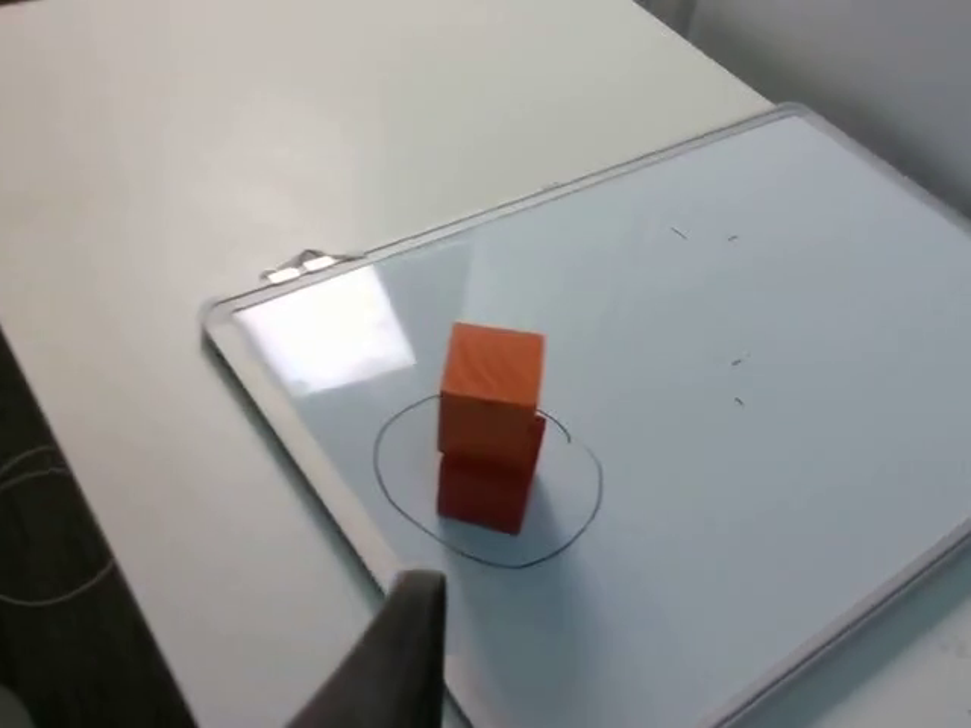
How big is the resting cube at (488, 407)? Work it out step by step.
True size ~ 6.8 cm
Edge pixels: (481, 459), (499, 330)
Size in pixels = sqrt((499 - 481)**2 + (459 - 330)**2) = 130 px
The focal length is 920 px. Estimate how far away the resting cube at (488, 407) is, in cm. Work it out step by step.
Depth = focal length * true size / size in pixels = 920 * 6.8 / 130 = 48.1 cm
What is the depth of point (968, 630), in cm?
52.5
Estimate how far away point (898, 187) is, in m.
0.800
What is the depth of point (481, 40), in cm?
88.9
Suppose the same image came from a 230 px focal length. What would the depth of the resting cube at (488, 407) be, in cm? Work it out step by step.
Depth = focal length * true size / size in pixels = 230 * 6.8 / 130 = 12.0 cm
